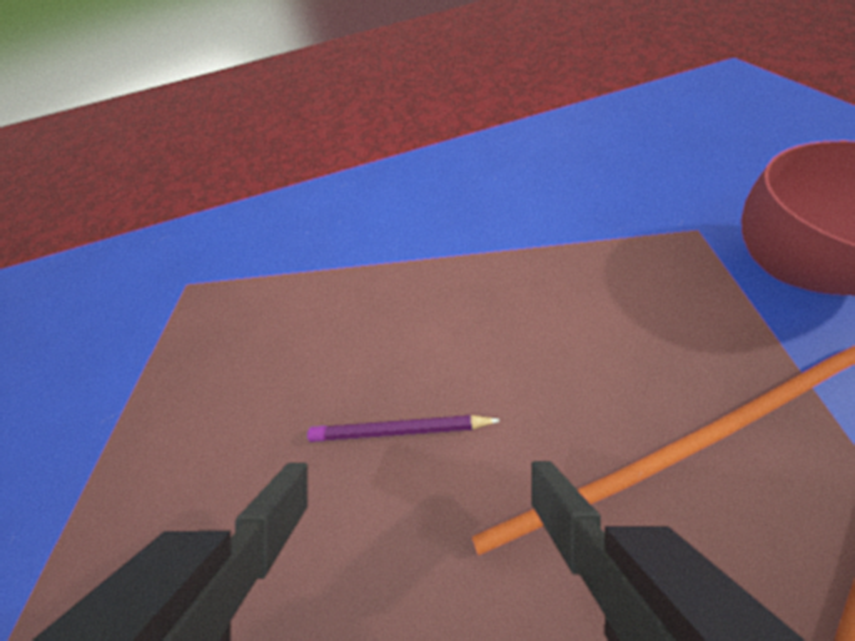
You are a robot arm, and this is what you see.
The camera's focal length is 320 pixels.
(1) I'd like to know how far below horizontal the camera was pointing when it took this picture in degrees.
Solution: 56 deg
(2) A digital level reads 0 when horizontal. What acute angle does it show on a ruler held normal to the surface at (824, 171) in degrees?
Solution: 13 deg
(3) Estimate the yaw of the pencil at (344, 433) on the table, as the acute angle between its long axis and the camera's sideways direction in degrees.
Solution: 2 deg
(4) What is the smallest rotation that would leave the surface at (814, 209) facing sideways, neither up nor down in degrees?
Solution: 39 deg
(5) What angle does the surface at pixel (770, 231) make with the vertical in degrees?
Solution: 8 deg
